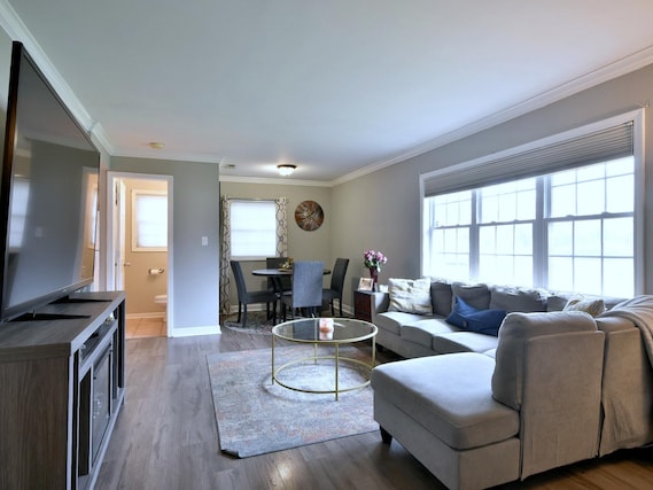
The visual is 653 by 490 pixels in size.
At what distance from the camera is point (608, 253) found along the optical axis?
2.76 metres

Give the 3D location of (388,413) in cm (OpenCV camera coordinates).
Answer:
(36, 97, 217)

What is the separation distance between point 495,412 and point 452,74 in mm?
2205

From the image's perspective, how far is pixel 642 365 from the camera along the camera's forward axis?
2.00m

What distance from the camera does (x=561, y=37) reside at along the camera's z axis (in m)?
2.19

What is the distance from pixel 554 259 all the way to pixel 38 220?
139 inches

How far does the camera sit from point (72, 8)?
1.95 meters

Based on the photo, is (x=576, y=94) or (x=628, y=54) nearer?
(x=628, y=54)

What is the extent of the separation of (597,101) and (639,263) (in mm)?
1194

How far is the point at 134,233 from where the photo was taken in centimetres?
607

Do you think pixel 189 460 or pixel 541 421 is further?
pixel 189 460

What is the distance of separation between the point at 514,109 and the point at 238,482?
3.47 metres

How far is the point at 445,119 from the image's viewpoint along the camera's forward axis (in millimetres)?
3639

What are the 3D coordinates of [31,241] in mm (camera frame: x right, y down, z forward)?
(-1232, -15, 1587)

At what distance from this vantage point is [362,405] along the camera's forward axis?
2.82 metres

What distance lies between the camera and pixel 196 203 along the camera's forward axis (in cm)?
509

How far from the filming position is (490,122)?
358 cm

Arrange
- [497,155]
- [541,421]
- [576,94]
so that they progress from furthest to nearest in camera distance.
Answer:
[497,155] → [576,94] → [541,421]

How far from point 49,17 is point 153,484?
2505 mm

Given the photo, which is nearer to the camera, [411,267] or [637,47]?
[637,47]

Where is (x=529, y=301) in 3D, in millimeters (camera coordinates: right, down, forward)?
(1633, 451, 3006)

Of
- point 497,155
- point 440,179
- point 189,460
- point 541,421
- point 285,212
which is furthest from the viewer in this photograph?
point 285,212

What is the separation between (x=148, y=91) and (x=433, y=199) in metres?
3.19
